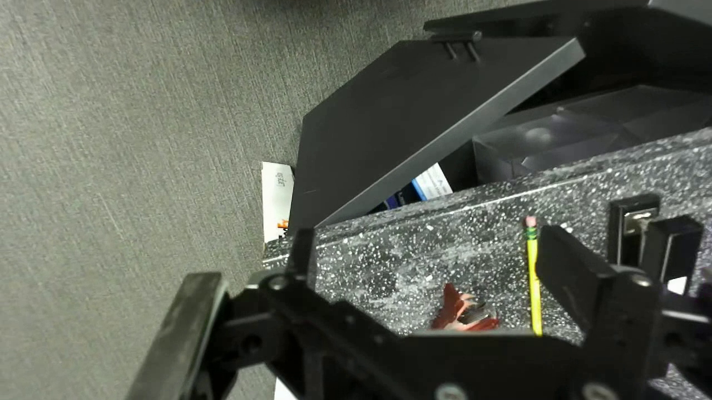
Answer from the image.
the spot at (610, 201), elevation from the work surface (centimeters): 0
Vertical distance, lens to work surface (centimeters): 30
